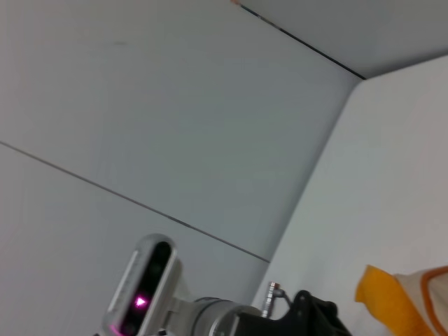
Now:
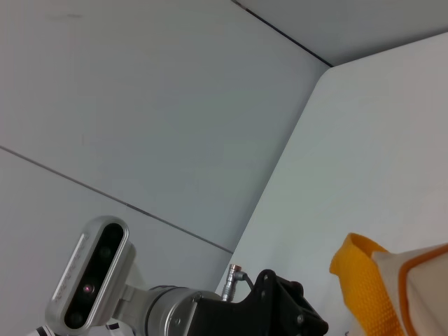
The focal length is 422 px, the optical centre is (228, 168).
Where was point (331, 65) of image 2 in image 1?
[364, 78]
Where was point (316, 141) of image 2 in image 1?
[350, 153]
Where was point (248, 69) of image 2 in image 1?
[281, 84]
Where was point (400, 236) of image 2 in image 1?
[435, 248]
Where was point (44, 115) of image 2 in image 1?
[92, 134]
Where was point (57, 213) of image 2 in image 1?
[105, 225]
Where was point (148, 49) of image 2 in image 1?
[187, 69]
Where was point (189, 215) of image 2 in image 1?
[226, 226]
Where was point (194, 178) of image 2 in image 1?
[231, 190]
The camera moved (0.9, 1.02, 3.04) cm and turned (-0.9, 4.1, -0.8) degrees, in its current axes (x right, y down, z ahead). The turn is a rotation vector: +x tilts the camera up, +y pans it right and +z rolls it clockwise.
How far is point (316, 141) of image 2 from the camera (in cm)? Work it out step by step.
Same point in image 1: (350, 153)
Lens distortion: small
With the camera's turn undone = (350, 153) rotated by (0.9, -4.1, 0.8) degrees = (318, 148)
Parallax in y = 148 - 141 = 7 px, too small to triangulate
Estimated depth ~ 69.3 cm
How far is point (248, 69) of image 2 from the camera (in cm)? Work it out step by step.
Same point in image 1: (281, 84)
Lens distortion: small
With the camera's turn undone = (281, 84) rotated by (0.9, -4.1, 0.8) degrees = (252, 78)
Parallax in y = 78 - 69 = 9 px, too small to triangulate
Estimated depth ~ 77.5 cm
